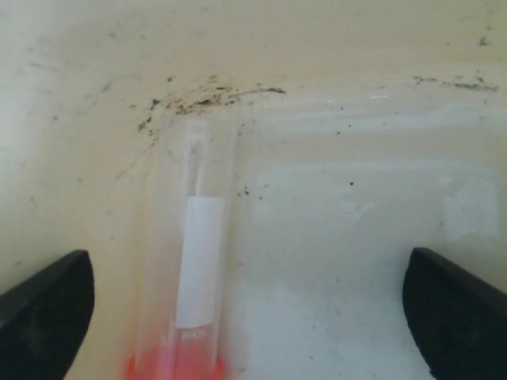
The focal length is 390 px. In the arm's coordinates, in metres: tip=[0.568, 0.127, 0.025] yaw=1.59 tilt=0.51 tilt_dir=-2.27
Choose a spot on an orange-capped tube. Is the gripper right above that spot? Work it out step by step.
Orange-capped tube: pixel (195, 262)
Spot straight below the gripper: (271, 261)
Gap right in the picture ≈ -0.021 m
Gap up in the picture ≈ 0.001 m
Picture right, in the arm's axes = (cos(yaw), sin(yaw)) = (cos(1.59), sin(1.59)) = (-0.019, 1.000)
Picture up, in the arm's axes = (-sin(yaw), cos(yaw)) = (-1.000, -0.019)
Move = gap right × picture right + gap up × picture up = -0.021 × (-0.019, 1.000) + 0.001 × (-1.000, -0.019) = (-0.001, -0.021) m
Target = tip + move = (0.568, 0.127) + (-0.001, -0.021) = (0.567, 0.106) m
Distance to move = √((-0.001)² + (-0.021)²) = 0.021 m
Lined up (within 0.02 m)? 0.021 ≥ 0.02, so no
